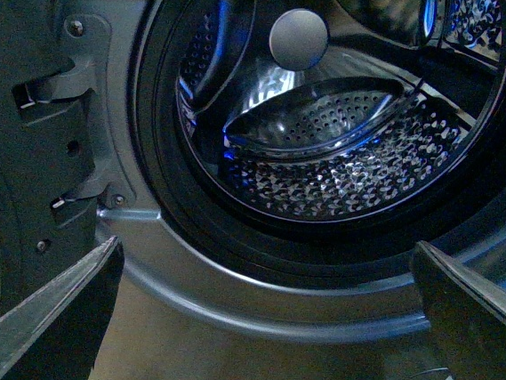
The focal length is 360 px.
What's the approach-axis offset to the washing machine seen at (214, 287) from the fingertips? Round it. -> It's 8 inches.
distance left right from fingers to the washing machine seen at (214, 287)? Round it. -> Looks like 1 inch left.
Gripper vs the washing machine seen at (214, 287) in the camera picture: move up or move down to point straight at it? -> Go down to aim at the washing machine seen at (214, 287).
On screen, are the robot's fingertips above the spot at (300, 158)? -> No.
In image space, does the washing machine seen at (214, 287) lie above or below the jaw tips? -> The washing machine seen at (214, 287) appears below the jaw tips in the image.
